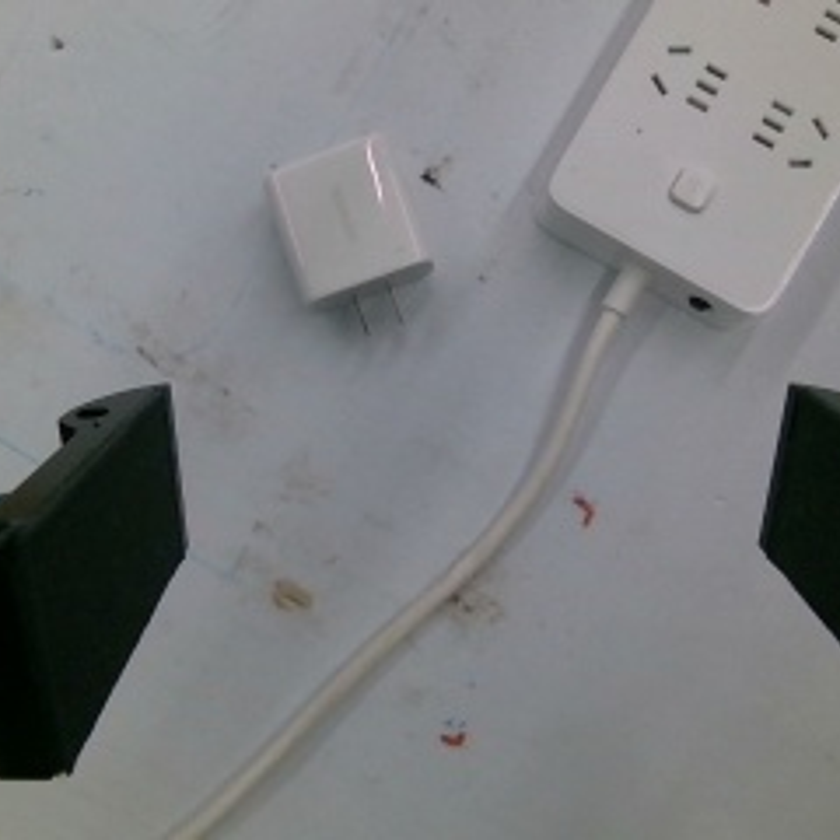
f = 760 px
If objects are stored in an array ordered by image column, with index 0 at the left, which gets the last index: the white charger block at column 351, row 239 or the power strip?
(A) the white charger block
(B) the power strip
B
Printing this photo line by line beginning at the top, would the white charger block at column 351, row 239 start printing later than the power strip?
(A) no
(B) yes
B
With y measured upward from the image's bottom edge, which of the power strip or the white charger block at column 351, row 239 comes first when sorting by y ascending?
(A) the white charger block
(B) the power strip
A
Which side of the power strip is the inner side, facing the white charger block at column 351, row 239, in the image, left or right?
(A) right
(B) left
B
